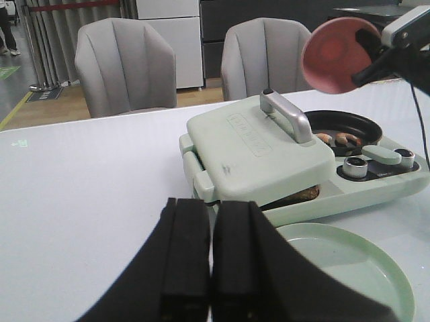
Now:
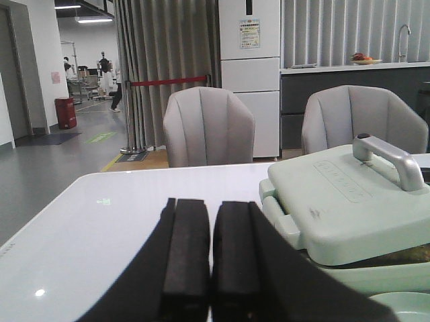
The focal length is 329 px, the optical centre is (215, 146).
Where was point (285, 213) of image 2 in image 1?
[202, 169]
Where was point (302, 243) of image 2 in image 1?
[216, 197]
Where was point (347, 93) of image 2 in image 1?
[262, 27]
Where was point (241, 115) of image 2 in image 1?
[160, 49]
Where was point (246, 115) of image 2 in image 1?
[166, 49]
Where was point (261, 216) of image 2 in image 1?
on the gripper
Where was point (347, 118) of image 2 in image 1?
[263, 52]
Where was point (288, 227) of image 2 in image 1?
[205, 182]
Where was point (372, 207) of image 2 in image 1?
[272, 160]
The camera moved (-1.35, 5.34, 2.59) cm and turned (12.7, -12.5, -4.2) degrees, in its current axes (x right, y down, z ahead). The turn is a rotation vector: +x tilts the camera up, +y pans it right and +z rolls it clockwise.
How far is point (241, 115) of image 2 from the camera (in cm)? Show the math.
In image 1: (160, 49)
Lens distortion: small
Without the rotation = (160, 49) rotated by (-12.7, 12.5, 4.2) degrees = (238, 124)
Shift in y = 124 − 115 = 9 px, too small to triangulate
Depth by eye ≈ 173.7 cm
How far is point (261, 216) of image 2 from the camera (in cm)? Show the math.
In image 1: it moves with the camera, so can't triangulate
Depth by eye ≈ 10.4 cm
